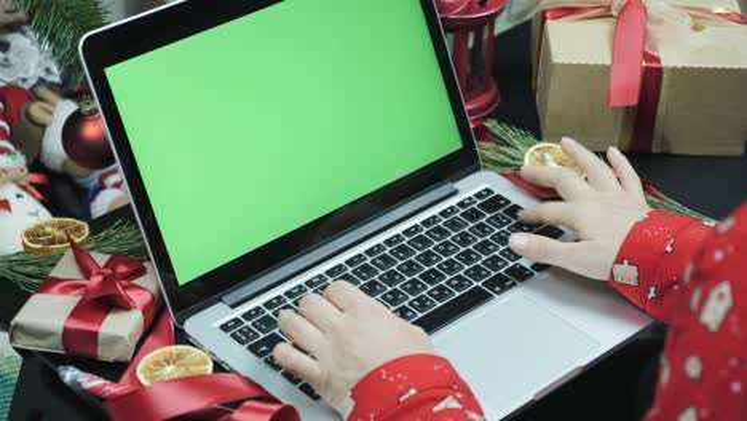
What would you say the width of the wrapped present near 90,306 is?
Roughly 0.12 m.
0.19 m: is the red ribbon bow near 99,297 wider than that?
No.
